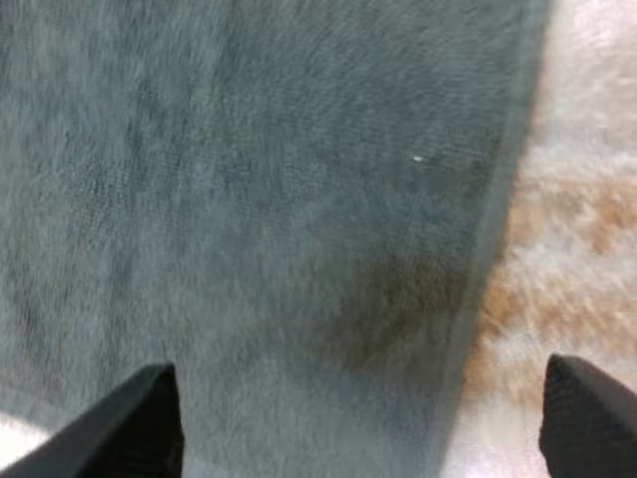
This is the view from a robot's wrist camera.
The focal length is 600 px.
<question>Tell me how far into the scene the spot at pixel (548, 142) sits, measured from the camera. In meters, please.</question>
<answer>The spot at pixel (548, 142) sits about 0.215 meters away.</answer>
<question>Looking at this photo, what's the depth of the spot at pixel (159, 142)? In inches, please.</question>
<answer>I'd say 10.0 inches.</answer>
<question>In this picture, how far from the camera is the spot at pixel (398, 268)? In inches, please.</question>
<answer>Its depth is about 9.0 inches.</answer>
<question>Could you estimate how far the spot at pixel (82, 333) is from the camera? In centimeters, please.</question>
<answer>Approximately 26.8 centimeters.</answer>
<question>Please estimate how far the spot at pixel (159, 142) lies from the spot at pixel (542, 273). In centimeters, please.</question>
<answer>Around 16.0 centimeters.</answer>
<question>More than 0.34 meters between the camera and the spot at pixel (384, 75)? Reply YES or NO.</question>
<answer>NO.</answer>
